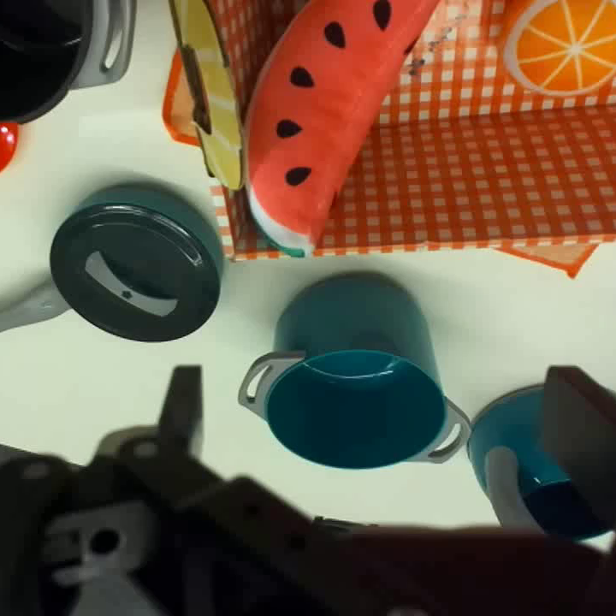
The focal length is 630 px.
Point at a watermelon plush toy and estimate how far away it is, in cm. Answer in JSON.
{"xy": [328, 78], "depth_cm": 26.6}
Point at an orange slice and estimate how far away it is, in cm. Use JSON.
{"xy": [568, 37], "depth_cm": 26.9}
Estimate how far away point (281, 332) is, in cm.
43.0
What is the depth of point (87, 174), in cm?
39.6
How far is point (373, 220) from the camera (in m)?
0.301
